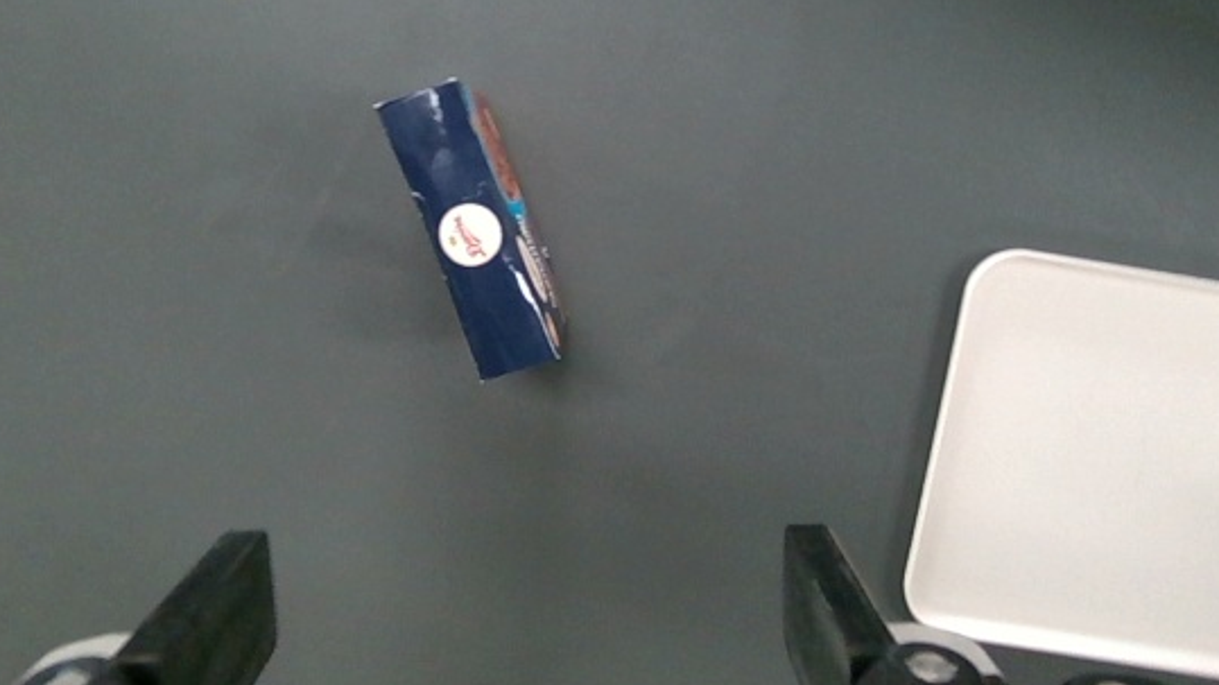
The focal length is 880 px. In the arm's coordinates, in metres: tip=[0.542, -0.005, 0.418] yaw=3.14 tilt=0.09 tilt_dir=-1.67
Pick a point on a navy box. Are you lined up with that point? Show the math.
Navy box: pixel (439, 127)
Spot straight below the gripper: (557, 286)
Offset right in the picture ≈ -0.057 m
Offset up in the picture ≈ 0.092 m
Picture right, in the arm's axes = (cos(yaw), sin(yaw)) = (cos(3.14), sin(3.14)) = (-1.000, 0.002)
Picture up, in the arm's axes = (-sin(yaw), cos(yaw)) = (-0.002, -1.000)
Move = offset right × picture right + offset up × picture up = -0.057 × (-1.000, 0.002) + 0.092 × (-0.002, -1.000) = (0.057, -0.092) m
Target = tip + move = (0.542, -0.005) + (0.057, -0.092) = (0.599, -0.097) m
Distance to move = √(0.057² + (-0.092)²) = 0.108 m
Lined up (within 0.02 m)? 0.108 ≥ 0.02, so no
